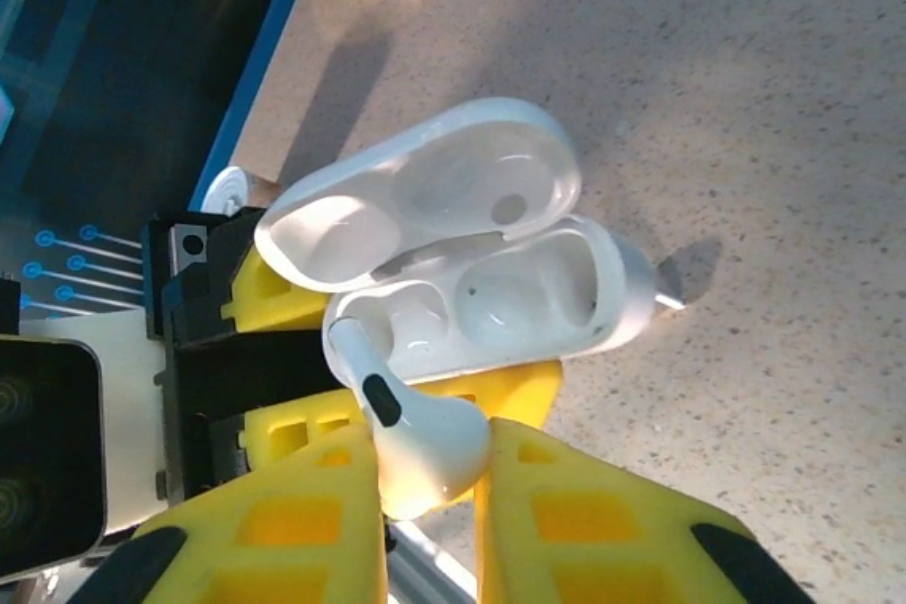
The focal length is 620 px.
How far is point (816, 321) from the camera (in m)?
0.285
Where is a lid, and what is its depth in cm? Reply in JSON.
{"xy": [491, 166], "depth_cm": 8.9}
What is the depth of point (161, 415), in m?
0.153
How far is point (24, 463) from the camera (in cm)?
11.1
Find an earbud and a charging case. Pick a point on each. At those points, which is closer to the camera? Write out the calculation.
Earbud: at (431, 441), depth ≈ 7.9 cm
Charging case: at (442, 237), depth ≈ 10.1 cm
Comparison: 7.9 < 10.1
Closer: earbud
